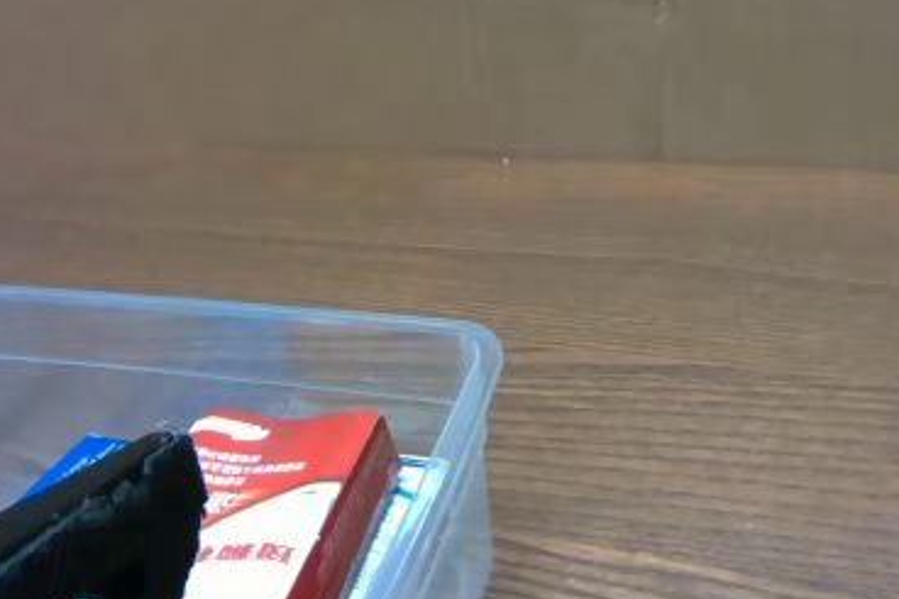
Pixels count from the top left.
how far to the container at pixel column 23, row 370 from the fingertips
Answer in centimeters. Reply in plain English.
The container at pixel column 23, row 370 lies roughly 34.5 centimetres from the fingertips.
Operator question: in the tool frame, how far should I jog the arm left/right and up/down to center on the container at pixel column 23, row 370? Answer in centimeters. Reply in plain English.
Aligning the claw with the container at pixel column 23, row 370 in gripper coordinates takes 23.8 centimetres to the left and 14.3 centimetres down.
